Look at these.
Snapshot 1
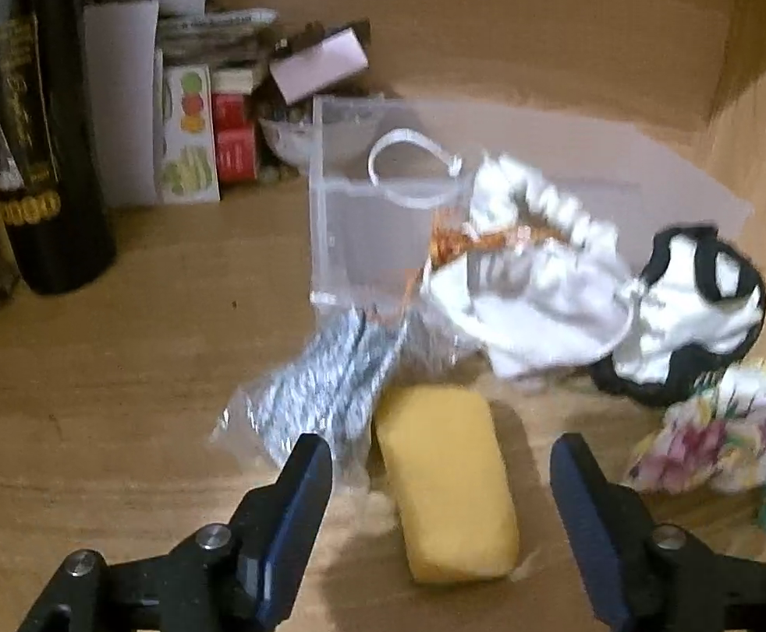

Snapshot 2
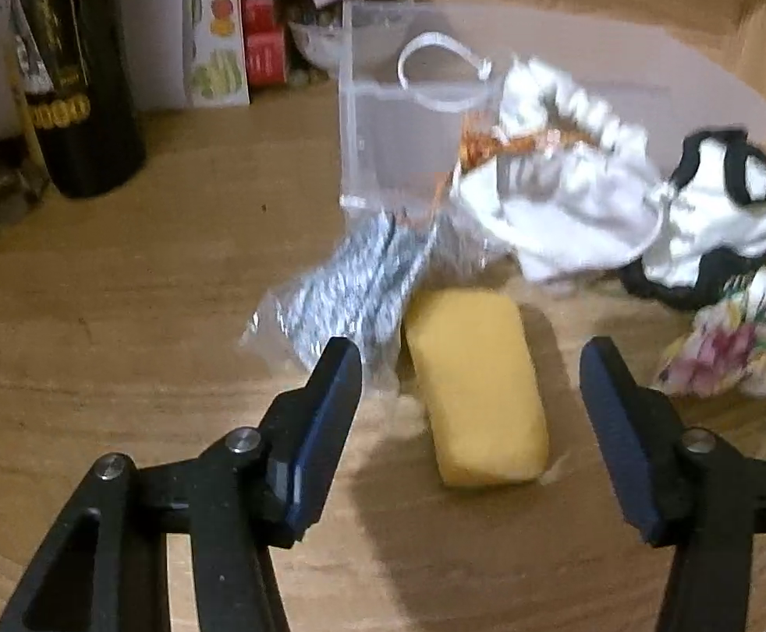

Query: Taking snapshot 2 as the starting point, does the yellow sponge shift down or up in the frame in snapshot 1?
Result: down
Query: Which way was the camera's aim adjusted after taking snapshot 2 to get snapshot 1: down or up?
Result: up
